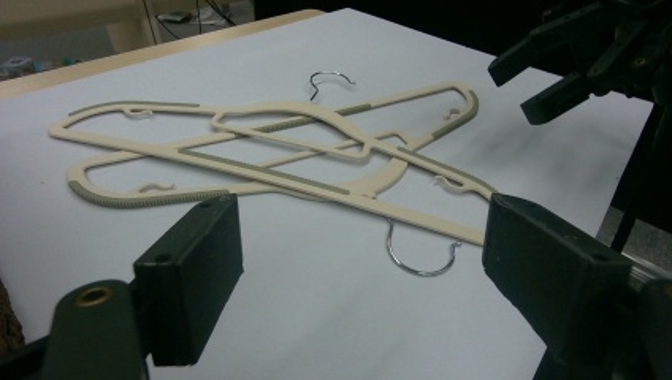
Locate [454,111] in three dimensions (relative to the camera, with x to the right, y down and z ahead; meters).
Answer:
(0.134, -0.089, 0.391)

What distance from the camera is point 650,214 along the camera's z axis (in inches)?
40.97

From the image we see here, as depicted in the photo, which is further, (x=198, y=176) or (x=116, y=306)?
(x=198, y=176)

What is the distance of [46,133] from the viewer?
1.009 feet

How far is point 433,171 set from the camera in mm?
309

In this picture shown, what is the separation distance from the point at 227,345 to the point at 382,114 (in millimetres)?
276

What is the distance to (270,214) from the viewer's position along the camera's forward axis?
0.258 m

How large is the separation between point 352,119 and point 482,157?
0.136m

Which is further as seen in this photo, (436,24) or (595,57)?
(436,24)

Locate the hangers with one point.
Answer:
(317, 149)

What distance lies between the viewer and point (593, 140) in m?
0.371

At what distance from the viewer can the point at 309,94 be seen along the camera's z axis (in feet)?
1.304

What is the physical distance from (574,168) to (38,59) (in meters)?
2.067

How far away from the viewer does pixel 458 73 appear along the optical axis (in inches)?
18.59

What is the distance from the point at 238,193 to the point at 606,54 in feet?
0.926

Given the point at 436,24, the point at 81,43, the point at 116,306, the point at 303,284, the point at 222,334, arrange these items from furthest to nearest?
1. the point at 81,43
2. the point at 436,24
3. the point at 303,284
4. the point at 222,334
5. the point at 116,306

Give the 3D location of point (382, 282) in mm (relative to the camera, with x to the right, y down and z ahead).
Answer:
(30, 60, 223)

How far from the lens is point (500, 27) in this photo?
0.820 metres
